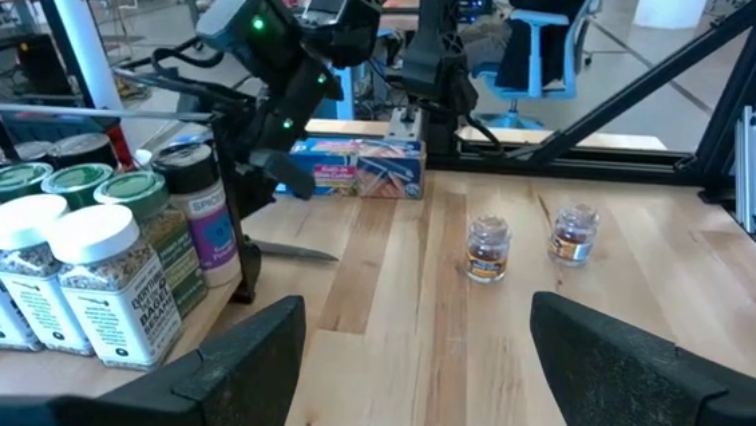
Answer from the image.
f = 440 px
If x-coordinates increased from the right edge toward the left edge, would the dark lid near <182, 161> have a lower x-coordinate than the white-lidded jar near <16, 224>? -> yes
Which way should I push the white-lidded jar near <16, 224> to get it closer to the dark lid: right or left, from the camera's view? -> right
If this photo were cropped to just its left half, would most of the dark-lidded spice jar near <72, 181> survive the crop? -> yes
